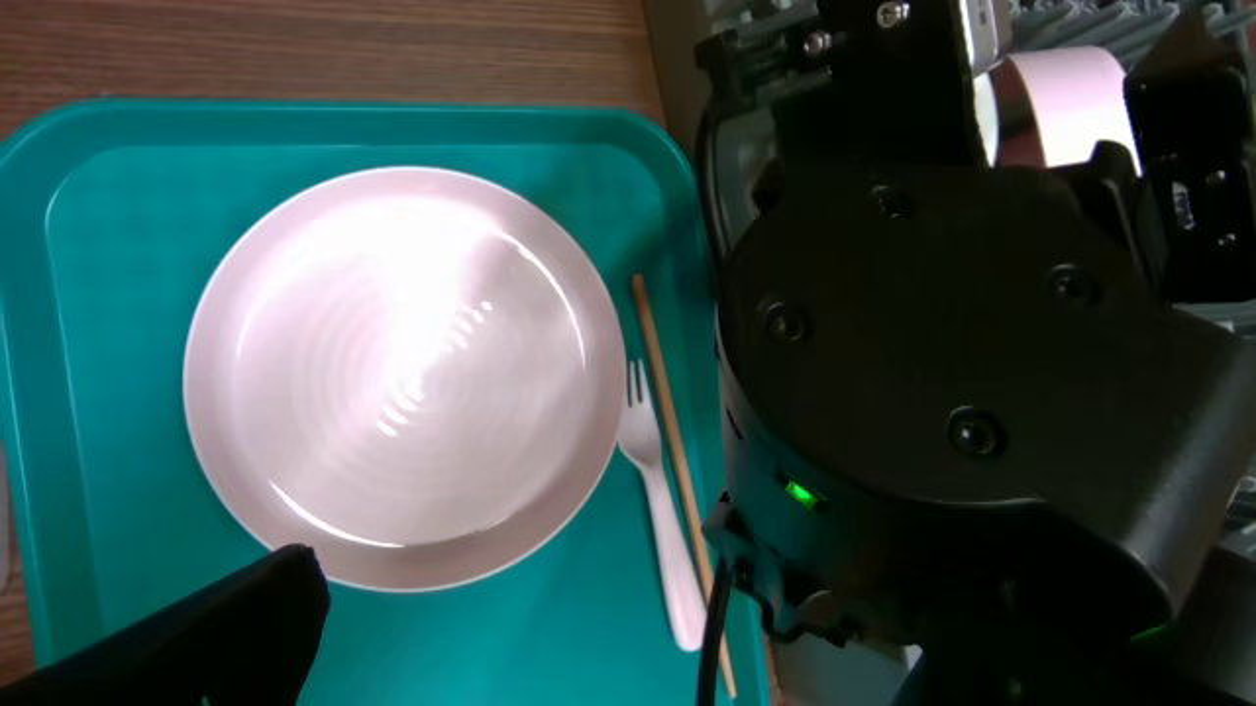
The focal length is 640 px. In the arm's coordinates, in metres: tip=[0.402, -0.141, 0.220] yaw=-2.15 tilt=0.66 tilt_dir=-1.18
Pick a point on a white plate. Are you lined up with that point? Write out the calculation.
White plate: pixel (403, 363)
Going straight down, the gripper lands at: (436, 459)
Gap right in the image ≈ -0.016 m
Gap up in the image ≈ 0.043 m
Image right, in the arm's axes = (cos(yaw), sin(yaw)) = (cos(-2.15), sin(-2.15)) = (-0.547, -0.837)
Image up, in the arm's axes = (-sin(yaw), cos(yaw)) = (0.837, -0.547)
Move = gap right * image right + gap up * image up = -0.016 * (-0.547, -0.837) + 0.043 * (0.837, -0.547) = (0.045, -0.010) m
Target = tip + move = (0.402, -0.141) + (0.045, -0.010) = (0.447, -0.151) m
Distance to move = sqrt(0.045^2 + (-0.010)^2) = 0.046 m
Lined up (within 0.02 m)? 0.046 >= 0.02, so no
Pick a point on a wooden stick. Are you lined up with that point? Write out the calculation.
Wooden stick: pixel (638, 281)
Going straight down, the gripper lands at: (436, 459)
Gap right in the image ≈ 0.100 m
Gap up in the image ≈ 0.092 m
Image right, in the arm's axes = (cos(yaw), sin(yaw)) = (cos(-2.15), sin(-2.15)) = (-0.547, -0.837)
Image up, in the arm's axes = (-sin(yaw), cos(yaw)) = (0.837, -0.547)
Move = gap right * image right + gap up * image up = 0.100 * (-0.547, -0.837) + 0.092 * (0.837, -0.547) = (0.022, -0.134) m
Target = tip + move = (0.402, -0.141) + (0.022, -0.134) = (0.424, -0.275) m
Distance to move = sqrt(0.022^2 + (-0.134)^2) = 0.136 m
Lined up (within 0.02 m)? 0.136 >= 0.02, so no
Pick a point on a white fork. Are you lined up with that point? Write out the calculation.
White fork: pixel (638, 424)
Going straight down, the gripper lands at: (436, 459)
Gap right in the image ≈ 0.101 m
Gap up in the image ≈ 0.016 m
Image right, in the arm's axes = (cos(yaw), sin(yaw)) = (cos(-2.15), sin(-2.15)) = (-0.547, -0.837)
Image up, in the arm's axes = (-sin(yaw), cos(yaw)) = (0.837, -0.547)
Move = gap right * image right + gap up * image up = 0.101 * (-0.547, -0.837) + 0.016 * (0.837, -0.547) = (-0.042, -0.093) m
Target = tip + move = (0.402, -0.141) + (-0.042, -0.093) = (0.360, -0.234) m
Distance to move = sqrt((-0.042)^2 + (-0.093)^2) = 0.102 m
Lined up (within 0.02 m)? 0.102 >= 0.02, so no
